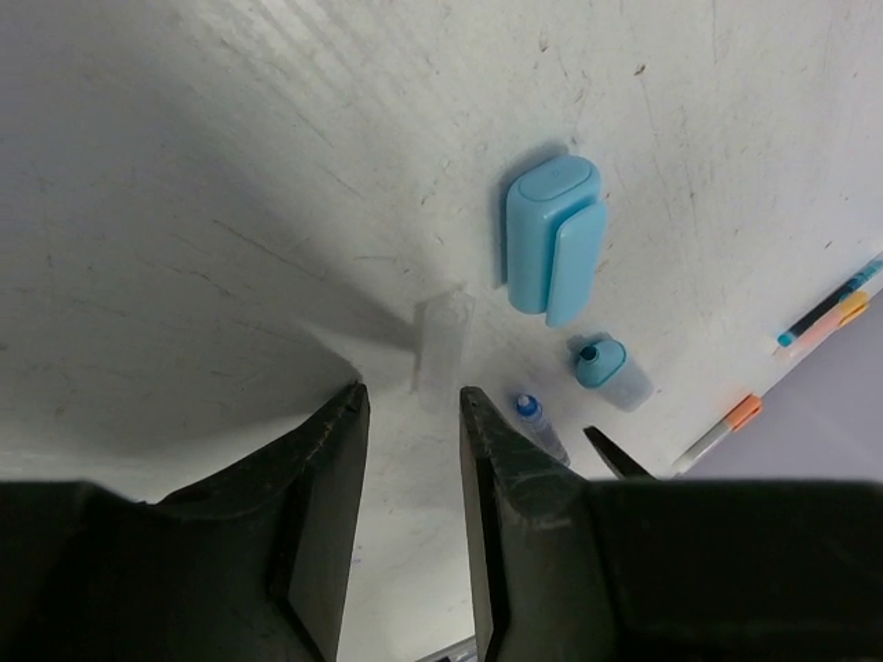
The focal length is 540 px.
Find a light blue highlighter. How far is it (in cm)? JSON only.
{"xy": [556, 214], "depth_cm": 12.0}
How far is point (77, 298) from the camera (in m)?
0.086
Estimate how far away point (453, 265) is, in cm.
13.6
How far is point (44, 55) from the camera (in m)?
0.064
